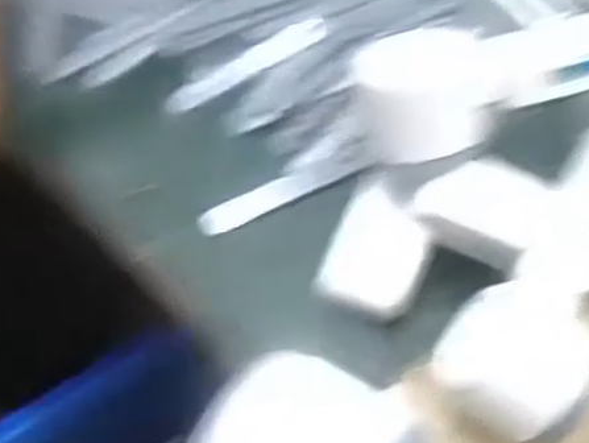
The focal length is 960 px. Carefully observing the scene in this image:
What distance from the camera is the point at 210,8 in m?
0.57

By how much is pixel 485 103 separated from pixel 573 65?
49 millimetres

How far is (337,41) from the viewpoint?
55.3cm

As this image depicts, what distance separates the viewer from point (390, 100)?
461mm

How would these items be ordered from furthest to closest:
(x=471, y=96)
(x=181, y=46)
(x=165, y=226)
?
(x=181, y=46) > (x=165, y=226) > (x=471, y=96)

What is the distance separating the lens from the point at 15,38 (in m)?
0.55

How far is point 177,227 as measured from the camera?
1.664 ft

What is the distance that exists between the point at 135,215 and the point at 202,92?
83mm

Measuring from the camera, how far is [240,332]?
507 millimetres

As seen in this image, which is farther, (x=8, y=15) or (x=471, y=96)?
(x=8, y=15)

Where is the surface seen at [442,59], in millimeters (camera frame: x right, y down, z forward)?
(71, -78, 461)

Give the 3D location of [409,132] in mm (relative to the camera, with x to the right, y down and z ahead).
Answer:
(55, -43, 461)

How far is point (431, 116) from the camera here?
0.46 meters

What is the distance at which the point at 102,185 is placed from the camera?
1.645 ft

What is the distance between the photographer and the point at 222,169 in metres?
0.52

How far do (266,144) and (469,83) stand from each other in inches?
5.04

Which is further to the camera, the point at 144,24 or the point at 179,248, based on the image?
the point at 144,24

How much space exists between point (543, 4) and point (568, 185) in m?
0.11

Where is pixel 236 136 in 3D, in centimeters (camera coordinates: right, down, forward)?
(-3.2, -4.7, 53.1)

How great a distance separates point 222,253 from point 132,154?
0.07 m

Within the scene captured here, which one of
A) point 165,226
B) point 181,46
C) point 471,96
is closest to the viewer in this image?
point 471,96

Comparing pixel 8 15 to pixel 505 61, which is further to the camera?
pixel 8 15

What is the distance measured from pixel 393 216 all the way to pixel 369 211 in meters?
0.01
